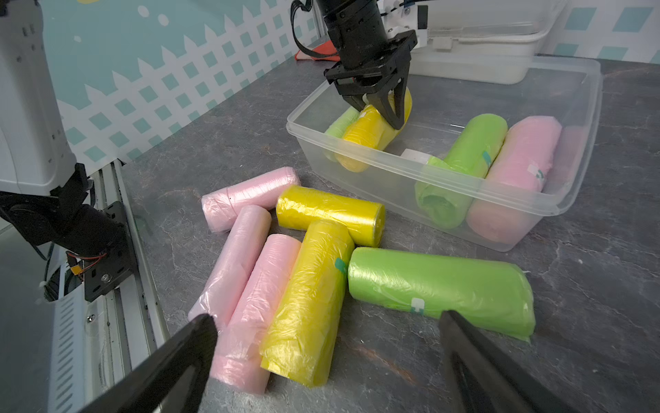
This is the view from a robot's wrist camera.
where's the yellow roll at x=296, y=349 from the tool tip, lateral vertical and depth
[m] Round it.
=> The yellow roll at x=296, y=349 is 0.02 metres left, 0.09 metres down and 0.05 metres forward.
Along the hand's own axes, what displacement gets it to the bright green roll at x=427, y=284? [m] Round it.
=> Measured from the fingertips in the tool frame, the bright green roll at x=427, y=284 lies 0.09 metres right, 0.06 metres down and 0.08 metres forward.
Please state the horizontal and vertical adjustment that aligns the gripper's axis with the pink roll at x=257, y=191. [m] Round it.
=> To line the gripper up with the pink roll at x=257, y=191 in its own frame, it should move 0.10 metres left and 0.05 metres down.
